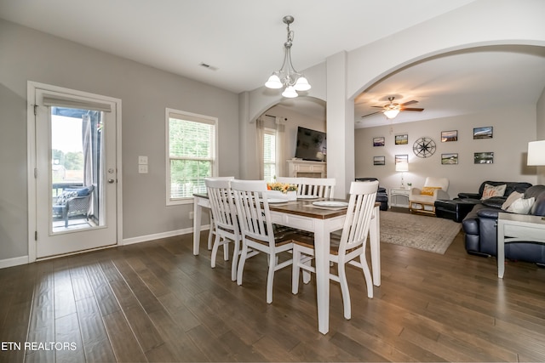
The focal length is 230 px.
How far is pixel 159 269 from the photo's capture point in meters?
2.52

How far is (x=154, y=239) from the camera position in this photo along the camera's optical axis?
3660 millimetres

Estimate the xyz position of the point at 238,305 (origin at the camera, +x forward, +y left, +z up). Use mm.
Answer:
(1853, 272, -1004)

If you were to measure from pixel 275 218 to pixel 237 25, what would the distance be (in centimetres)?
224

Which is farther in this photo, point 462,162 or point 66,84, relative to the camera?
point 462,162

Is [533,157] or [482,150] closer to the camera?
[533,157]

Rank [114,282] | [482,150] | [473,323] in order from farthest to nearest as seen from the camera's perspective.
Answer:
[482,150] → [114,282] → [473,323]

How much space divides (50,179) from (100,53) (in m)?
1.82

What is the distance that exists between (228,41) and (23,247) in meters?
3.49

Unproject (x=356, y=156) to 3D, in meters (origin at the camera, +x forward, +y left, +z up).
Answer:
(8.34, -3.05, 0.90)

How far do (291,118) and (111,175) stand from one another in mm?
4197

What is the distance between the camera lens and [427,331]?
1.54 meters

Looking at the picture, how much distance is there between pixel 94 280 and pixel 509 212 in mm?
4752

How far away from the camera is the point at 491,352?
1357mm

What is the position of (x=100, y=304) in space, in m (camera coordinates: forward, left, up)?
(1.87, 1.40, -1.00)

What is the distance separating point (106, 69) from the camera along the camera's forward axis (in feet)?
10.5

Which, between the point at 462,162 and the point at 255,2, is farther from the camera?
the point at 462,162

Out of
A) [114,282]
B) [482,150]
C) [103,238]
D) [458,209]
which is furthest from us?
[482,150]

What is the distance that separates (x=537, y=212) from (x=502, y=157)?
421cm

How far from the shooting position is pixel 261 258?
2.91 metres

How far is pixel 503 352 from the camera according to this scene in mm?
1357

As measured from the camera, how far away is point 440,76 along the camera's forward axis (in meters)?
3.85

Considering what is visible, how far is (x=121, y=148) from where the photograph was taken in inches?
131
